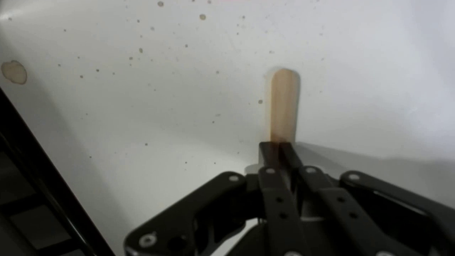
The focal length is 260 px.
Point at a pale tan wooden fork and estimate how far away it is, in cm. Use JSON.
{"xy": [284, 103], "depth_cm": 15.7}
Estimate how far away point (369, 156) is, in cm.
18.0
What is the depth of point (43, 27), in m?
0.133
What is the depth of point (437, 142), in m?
0.179
